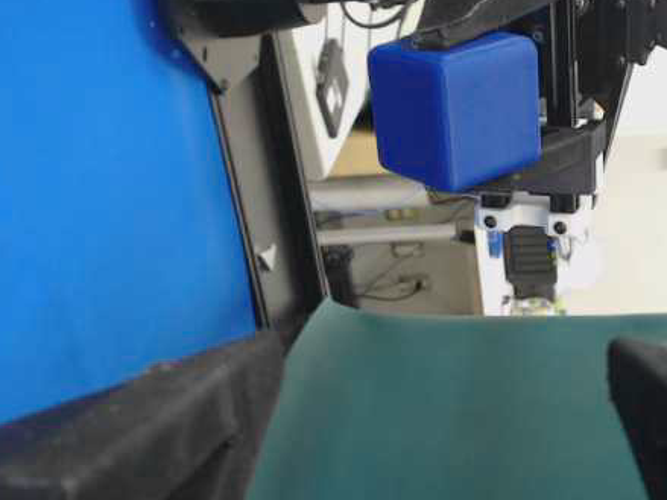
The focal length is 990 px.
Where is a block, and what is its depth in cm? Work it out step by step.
Pixel: (452, 111)
Edges: (373, 120), (540, 107)
Size in pixels = √((540 - 373)² + (120 - 107)²) = 168 px
Physical size ≈ 5.3 cm
Depth = focal length × physical size / size in pixels = 990 × 5.3 / 168 = 31.2 cm
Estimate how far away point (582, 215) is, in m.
0.391
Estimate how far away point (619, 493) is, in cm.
73.8
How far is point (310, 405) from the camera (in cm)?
86.2
